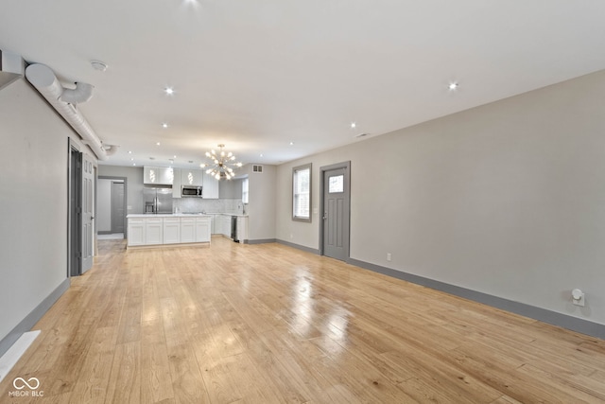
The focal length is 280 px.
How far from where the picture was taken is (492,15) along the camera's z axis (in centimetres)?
205

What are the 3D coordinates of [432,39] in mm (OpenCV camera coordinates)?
(1080, -1351, 2344)

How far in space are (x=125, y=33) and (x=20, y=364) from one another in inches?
109

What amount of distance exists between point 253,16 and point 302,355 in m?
2.71

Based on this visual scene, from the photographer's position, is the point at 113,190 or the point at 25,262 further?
the point at 113,190

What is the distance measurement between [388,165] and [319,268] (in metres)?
2.46

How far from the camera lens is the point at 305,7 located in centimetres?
198

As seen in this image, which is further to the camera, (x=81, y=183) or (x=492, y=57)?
(x=81, y=183)

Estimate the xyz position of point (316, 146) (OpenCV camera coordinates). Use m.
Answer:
(0.32, -1.29, 6.53)

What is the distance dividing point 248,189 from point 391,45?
7.24m

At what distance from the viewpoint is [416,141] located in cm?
481

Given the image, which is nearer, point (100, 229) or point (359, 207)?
point (359, 207)

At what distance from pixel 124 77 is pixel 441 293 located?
16.4 feet

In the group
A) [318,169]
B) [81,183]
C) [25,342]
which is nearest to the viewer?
[25,342]

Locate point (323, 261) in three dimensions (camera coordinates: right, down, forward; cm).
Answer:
(49, 137, 650)

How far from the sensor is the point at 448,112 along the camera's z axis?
13.6ft

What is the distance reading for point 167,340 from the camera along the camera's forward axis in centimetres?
266

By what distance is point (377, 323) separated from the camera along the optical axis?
3092 mm

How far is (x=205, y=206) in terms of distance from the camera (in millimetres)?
11391

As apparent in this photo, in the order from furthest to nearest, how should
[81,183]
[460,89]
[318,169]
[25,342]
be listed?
[318,169] > [81,183] > [460,89] > [25,342]

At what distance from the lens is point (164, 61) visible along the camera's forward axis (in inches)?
107

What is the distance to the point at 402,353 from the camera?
246cm

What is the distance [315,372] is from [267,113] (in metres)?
3.38
